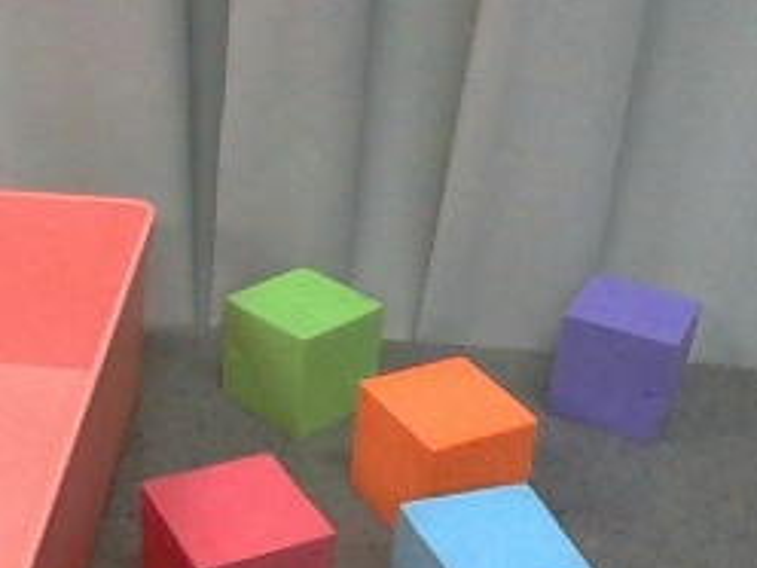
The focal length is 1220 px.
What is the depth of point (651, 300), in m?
0.657
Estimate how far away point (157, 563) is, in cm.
49.5
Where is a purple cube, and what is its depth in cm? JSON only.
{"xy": [627, 331], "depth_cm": 63.0}
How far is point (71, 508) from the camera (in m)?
0.456
